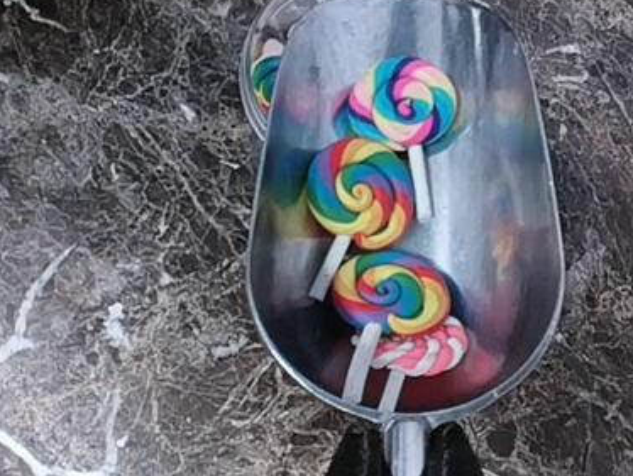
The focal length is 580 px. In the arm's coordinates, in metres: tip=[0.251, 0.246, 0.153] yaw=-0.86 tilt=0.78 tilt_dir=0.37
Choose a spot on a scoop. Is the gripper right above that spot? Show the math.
Scoop: at (493, 238)
Going straight down, the gripper lands at: (402, 448)
Offset right in the image ≈ 0.019 m
Offset up in the image ≈ 0.039 m
Image right, in the arm's axes = (cos(yaw), sin(yaw)) = (cos(-0.86), sin(-0.86)) = (0.652, -0.758)
Image up, in the arm's axes = (-sin(yaw), cos(yaw)) = (0.758, 0.652)
Move = offset right * image right + offset up * image up = 0.019 * (0.652, -0.758) + 0.039 * (0.758, 0.652) = (0.042, 0.011) m
Goal = tip + move = (0.251, 0.246) + (0.042, 0.011) = (0.293, 0.257) m
Length of the move = sqrt(0.042^2 + 0.011^2) = 0.043 m
Lined up (within 0.02 m)? 0.043 >= 0.02, so no
